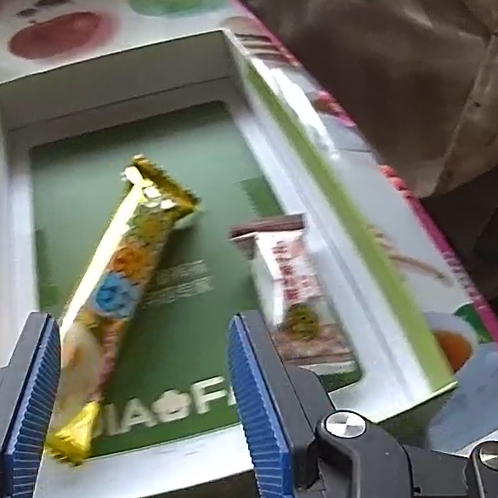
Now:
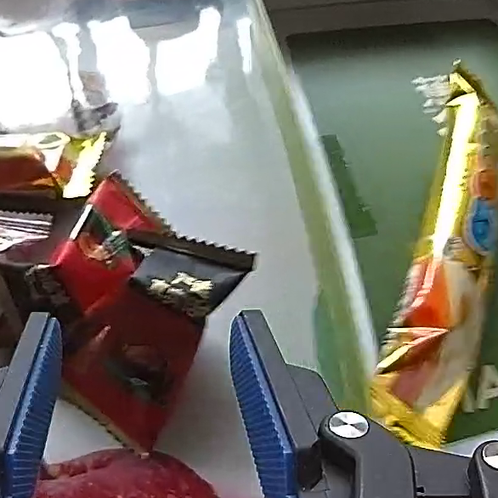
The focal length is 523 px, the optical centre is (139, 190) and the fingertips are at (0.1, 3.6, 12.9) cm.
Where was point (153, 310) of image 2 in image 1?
out of view
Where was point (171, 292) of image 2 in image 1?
out of view
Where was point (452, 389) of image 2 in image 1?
[80, 418]
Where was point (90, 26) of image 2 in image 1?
out of view
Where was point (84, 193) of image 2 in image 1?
out of view
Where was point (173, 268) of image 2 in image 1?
out of view
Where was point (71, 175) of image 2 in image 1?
out of view
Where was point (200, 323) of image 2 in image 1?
out of view
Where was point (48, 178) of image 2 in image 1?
out of view
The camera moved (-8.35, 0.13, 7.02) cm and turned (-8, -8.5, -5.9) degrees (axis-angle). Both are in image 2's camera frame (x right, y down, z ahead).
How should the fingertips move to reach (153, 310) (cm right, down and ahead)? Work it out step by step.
In image 1: out of view, so can't triangulate
Estimated depth ≈ 13.5 cm
Right of the camera = (x - centre x) * depth / focal length = (153 - 139) * 13.5 / 523 = 0.4 cm
Down from the camera = (y - centre y) * depth / focal length = (310 - 190) * 13.5 / 523 = 3.1 cm
Offset = (right, down, depth) - fingertips = (0.4, 3.1, 13.5) - (0.1, 3.6, 12.9) = (0.3, -0.5, 0.6) cm
Between the fingers? maybe
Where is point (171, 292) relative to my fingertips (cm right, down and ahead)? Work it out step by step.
In image 1: out of view, so can't triangulate
Estimated depth ≈ 13.6 cm
Right of the camera = (x - centre x) * depth / focal length = (171 - 139) * 13.6 / 523 = 0.8 cm
Down from the camera = (y - centre y) * depth / focal length = (292 - 190) * 13.6 / 523 = 2.7 cm
Offset = (right, down, depth) - fingertips = (0.8, 2.7, 13.6) - (0.1, 3.6, 12.9) = (0.7, -0.9, 0.7) cm
Between the fingers? maybe
